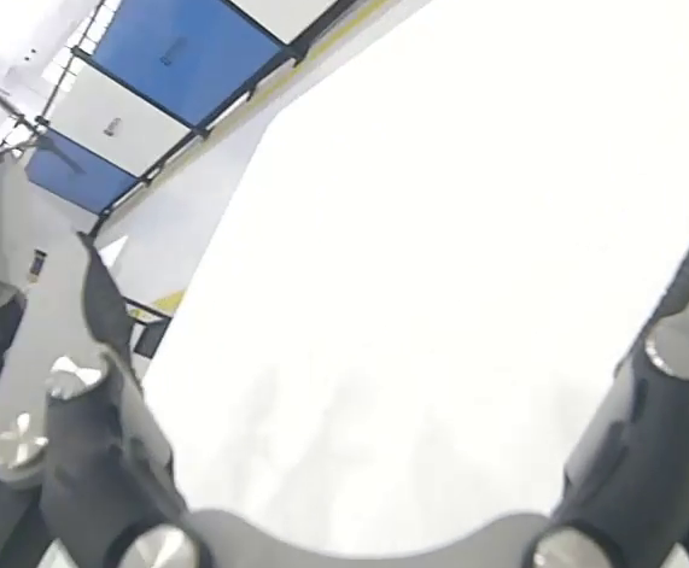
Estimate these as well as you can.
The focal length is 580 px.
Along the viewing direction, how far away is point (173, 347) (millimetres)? 559 mm
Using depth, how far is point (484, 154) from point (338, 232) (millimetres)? 135 mm
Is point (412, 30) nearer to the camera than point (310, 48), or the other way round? Point (412, 30)
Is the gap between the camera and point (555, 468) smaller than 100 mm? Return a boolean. False
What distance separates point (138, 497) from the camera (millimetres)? 74 mm
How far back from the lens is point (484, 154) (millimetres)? 308 mm
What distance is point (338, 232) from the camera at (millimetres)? 406 mm
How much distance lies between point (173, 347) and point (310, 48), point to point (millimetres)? 2778 mm
